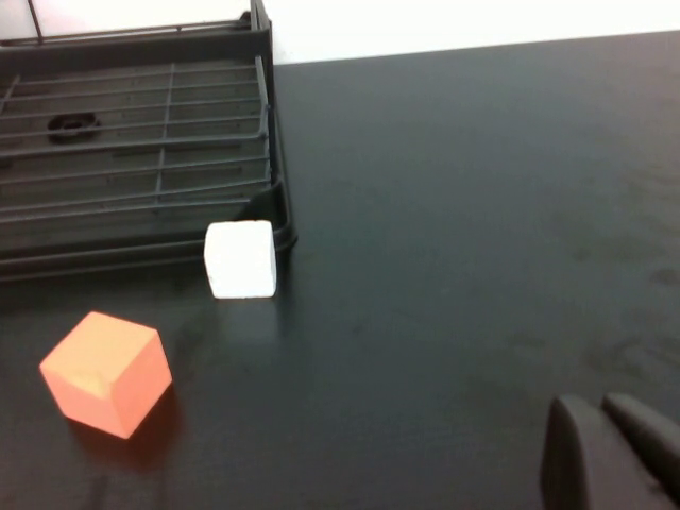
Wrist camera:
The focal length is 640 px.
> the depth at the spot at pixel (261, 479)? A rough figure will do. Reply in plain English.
In camera coordinates, the spot at pixel (261, 479) has a depth of 29 cm.
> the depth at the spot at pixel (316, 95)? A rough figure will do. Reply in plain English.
In camera coordinates, the spot at pixel (316, 95) has a depth of 59 cm.
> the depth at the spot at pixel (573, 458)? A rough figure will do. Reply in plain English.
In camera coordinates, the spot at pixel (573, 458) has a depth of 10 cm.
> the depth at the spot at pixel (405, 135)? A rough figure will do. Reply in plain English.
In camera coordinates, the spot at pixel (405, 135) has a depth of 53 cm.
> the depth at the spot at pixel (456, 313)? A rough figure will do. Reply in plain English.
In camera coordinates, the spot at pixel (456, 313) has a depth of 37 cm.
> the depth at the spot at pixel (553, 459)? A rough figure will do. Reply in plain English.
In camera coordinates, the spot at pixel (553, 459) has a depth of 11 cm.
